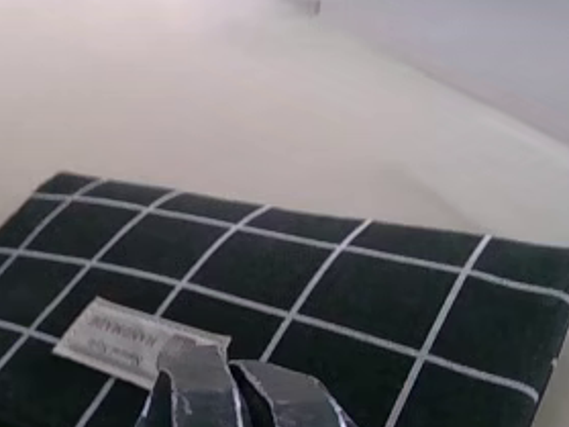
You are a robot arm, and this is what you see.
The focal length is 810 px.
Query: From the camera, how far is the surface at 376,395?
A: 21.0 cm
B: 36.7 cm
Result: A
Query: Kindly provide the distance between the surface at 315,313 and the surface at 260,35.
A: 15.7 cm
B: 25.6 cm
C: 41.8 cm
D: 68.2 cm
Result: B
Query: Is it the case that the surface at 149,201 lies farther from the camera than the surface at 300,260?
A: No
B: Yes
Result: B
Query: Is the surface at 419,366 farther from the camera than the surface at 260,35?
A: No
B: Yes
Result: A
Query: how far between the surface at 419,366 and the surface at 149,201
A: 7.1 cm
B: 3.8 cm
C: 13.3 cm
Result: C
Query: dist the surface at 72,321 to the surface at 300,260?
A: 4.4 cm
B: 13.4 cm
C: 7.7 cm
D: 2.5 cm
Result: C
